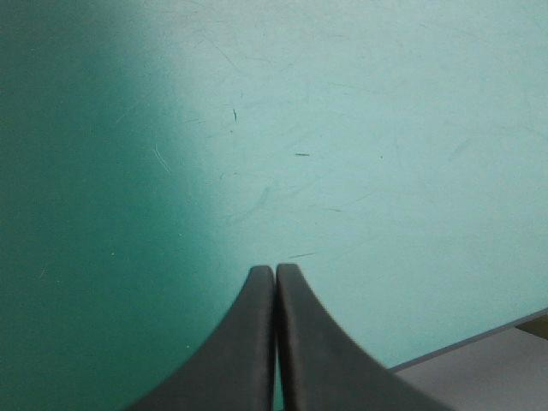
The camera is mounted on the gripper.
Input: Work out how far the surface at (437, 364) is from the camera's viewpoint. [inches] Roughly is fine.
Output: Looks like 9 inches.
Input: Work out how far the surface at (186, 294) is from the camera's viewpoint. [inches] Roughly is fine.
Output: Looks like 9 inches.
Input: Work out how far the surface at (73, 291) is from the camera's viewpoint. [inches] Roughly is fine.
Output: Looks like 9 inches.
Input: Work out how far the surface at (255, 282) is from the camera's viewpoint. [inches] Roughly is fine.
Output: Looks like 4 inches.
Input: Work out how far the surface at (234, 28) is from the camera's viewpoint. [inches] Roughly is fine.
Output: Looks like 12 inches.
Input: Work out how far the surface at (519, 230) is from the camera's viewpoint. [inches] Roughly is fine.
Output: Looks like 10 inches.
